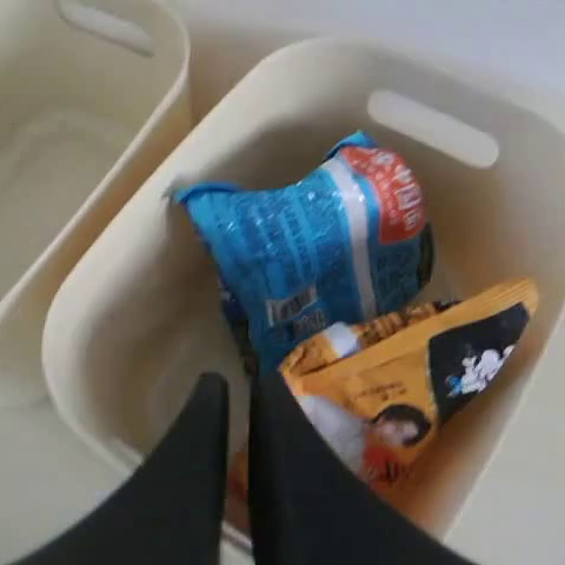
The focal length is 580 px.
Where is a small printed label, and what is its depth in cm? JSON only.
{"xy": [383, 167], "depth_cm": 29.1}
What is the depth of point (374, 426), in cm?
22.4
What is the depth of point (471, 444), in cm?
22.1
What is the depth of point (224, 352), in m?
0.37
